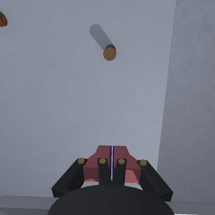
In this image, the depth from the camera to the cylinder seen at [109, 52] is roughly 13.1 inches.
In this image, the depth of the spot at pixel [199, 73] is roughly 50.1 inches.
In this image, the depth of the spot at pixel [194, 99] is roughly 54.6 inches.
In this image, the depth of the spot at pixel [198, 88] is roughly 52.6 inches.
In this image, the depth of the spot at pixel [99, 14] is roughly 14.5 inches.
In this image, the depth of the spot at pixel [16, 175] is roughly 25.7 inches.
